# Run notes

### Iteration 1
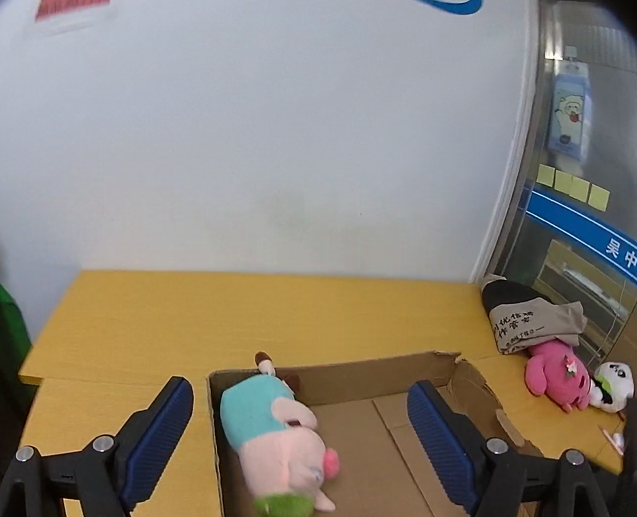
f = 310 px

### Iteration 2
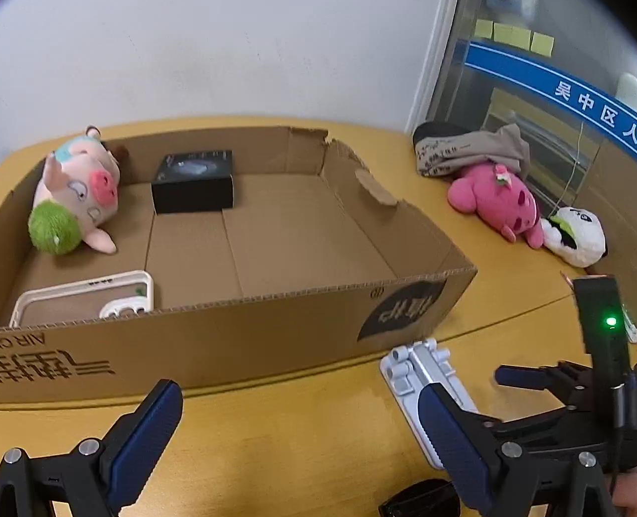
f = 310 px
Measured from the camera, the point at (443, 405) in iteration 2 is 0.087 m away.
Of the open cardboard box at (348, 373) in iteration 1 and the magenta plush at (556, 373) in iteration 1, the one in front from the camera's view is the open cardboard box.
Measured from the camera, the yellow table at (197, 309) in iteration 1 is 0.612 m away.
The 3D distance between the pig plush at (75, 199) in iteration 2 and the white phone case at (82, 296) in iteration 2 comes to 0.098 m.
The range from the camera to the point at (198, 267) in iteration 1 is 0.771 m.
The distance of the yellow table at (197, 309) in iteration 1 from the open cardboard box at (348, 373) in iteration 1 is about 0.355 m.
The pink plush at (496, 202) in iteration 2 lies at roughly 0.495 m from the camera.
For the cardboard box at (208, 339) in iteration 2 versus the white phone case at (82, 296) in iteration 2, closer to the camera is the cardboard box.
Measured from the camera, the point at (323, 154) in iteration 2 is 0.490 m away.
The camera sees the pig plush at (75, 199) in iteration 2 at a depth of 0.229 m.
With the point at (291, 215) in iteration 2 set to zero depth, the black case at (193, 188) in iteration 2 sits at -0.053 m.
